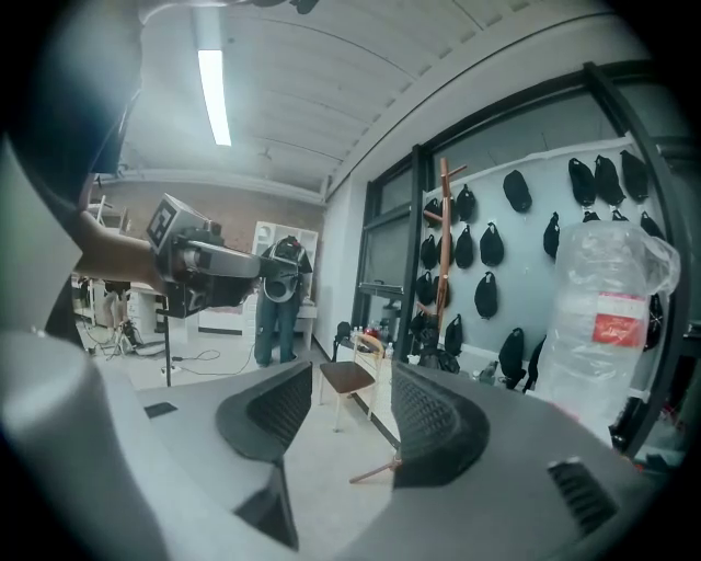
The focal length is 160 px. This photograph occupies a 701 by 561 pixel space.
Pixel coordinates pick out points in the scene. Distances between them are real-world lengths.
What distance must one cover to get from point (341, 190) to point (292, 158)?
92.4 centimetres

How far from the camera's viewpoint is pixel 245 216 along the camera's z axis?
8.160ft

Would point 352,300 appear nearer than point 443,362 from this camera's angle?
No

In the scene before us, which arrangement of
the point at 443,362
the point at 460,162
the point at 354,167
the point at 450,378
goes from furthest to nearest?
the point at 354,167 > the point at 460,162 > the point at 443,362 > the point at 450,378

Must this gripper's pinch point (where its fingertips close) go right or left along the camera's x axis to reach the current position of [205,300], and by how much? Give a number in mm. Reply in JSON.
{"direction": "left", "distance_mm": 205}

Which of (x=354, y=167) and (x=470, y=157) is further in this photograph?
(x=354, y=167)

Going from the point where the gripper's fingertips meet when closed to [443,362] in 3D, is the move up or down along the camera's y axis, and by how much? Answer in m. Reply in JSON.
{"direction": "down", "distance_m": 0.234}

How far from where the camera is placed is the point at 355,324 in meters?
2.181

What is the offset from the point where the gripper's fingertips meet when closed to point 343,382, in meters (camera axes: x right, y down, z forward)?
(-0.051, 0.673, 0.965)

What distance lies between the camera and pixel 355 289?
2201 millimetres

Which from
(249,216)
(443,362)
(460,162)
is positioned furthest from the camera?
(249,216)

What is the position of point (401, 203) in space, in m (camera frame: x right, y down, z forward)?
(0.580, -0.906, 1.775)

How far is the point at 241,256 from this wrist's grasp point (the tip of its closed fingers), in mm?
143

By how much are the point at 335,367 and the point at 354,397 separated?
1.505 ft

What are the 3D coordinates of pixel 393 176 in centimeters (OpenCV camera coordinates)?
(55.0, -135.6, 191.1)

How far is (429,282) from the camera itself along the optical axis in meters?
1.249

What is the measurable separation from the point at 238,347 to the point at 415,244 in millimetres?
2590

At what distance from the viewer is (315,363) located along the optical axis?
203.6 cm

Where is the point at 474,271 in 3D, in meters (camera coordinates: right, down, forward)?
(0.822, -0.067, 0.954)

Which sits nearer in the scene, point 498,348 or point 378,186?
point 498,348

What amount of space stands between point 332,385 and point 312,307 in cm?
141.6

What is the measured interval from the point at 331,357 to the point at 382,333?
2.405 ft

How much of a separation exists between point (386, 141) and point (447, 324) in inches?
73.21

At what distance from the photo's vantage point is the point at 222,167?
2.138m

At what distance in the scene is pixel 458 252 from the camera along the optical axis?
1.012 meters

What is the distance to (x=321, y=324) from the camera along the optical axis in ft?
8.156

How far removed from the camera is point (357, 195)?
2172mm
